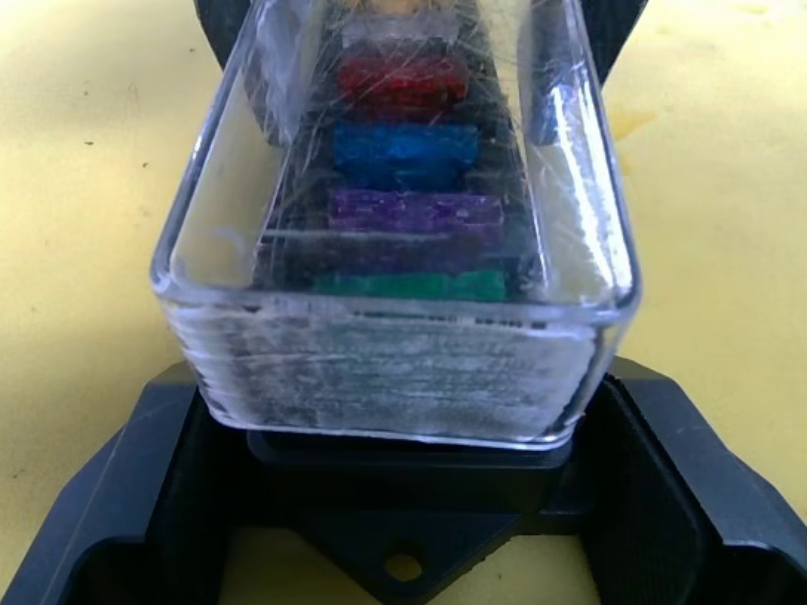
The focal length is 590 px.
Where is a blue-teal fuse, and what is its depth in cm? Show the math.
Position in the image: (402, 156)
Edges: (335, 156), (475, 158)
Size in the image = √((475 - 335)² + (158 - 156)²) = 140 px
Physical size ≈ 2.1 cm
Distance = focal length × physical size / size in the image = 590 × 2.1 / 140 = 8.8 cm
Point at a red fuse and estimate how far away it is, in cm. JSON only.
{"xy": [423, 82], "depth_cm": 9.5}
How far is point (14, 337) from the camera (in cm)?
10.6
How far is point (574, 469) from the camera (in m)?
0.08
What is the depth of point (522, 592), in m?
0.08
